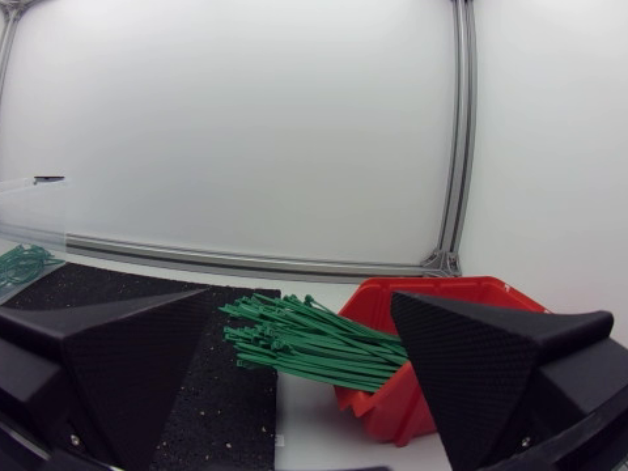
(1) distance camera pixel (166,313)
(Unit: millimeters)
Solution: approximately 71 mm
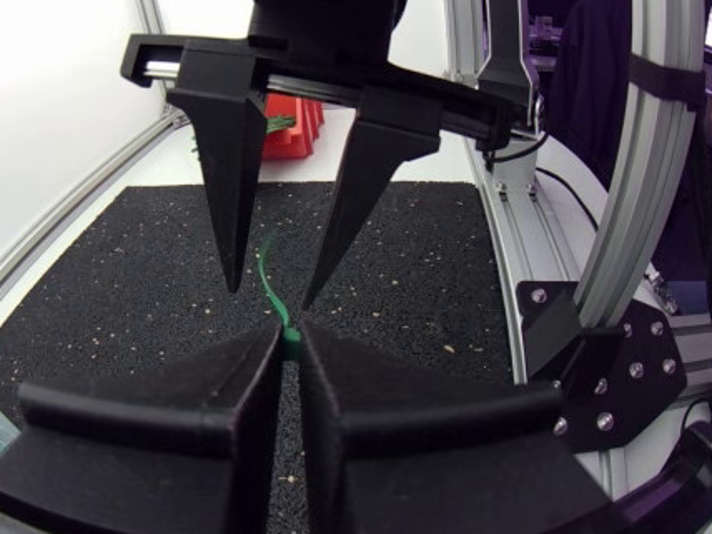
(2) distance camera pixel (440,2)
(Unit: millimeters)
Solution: approximately 645 mm
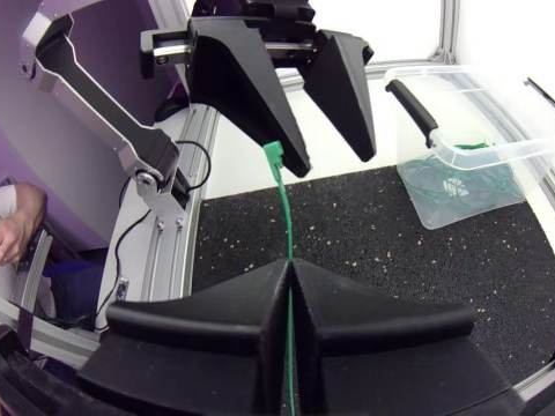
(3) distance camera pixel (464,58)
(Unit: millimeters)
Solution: approximately 514 mm
